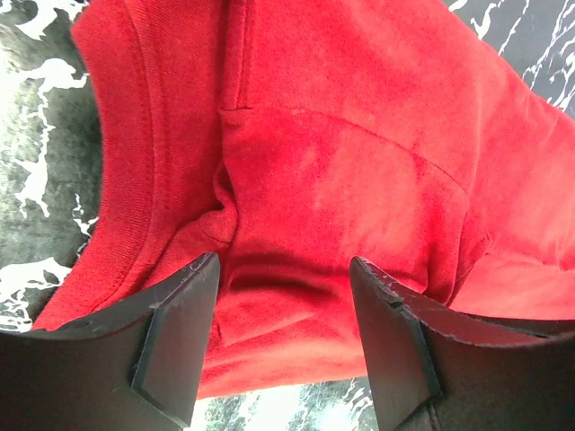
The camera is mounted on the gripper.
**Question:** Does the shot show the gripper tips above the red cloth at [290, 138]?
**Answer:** No.

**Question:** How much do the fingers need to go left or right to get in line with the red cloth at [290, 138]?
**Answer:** Right 0.1 in.

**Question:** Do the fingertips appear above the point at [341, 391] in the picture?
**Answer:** Yes.

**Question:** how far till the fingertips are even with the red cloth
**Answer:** 2.0 in.

